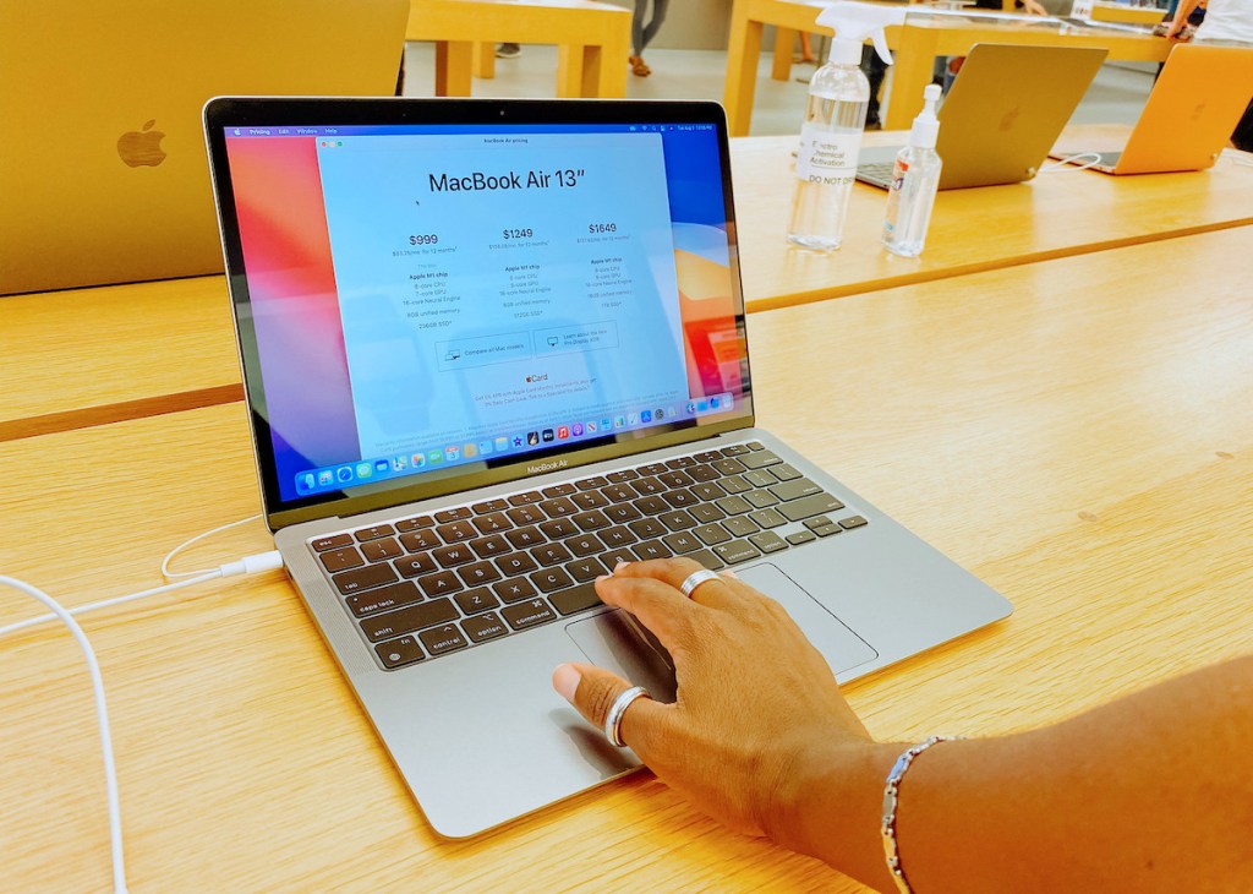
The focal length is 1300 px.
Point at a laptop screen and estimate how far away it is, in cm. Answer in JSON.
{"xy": [477, 294], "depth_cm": 67.6}
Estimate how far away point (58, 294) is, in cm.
88.0
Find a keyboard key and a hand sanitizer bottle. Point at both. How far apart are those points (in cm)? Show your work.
Keyboard key: at (409, 620), depth ≈ 59.2 cm
Hand sanitizer bottle: at (915, 181), depth ≈ 113.0 cm
Offset across the image ≈ 46.7 cm
Depth offset = 113.0 − 59.2 = 53.8 cm
Distance = √(offset across the image² + depth offset²) = √(46.7² + 53.8²) = 71.2 cm
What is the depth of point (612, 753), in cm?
55.1
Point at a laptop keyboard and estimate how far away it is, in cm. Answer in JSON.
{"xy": [564, 546], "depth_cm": 64.8}
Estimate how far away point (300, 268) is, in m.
0.63
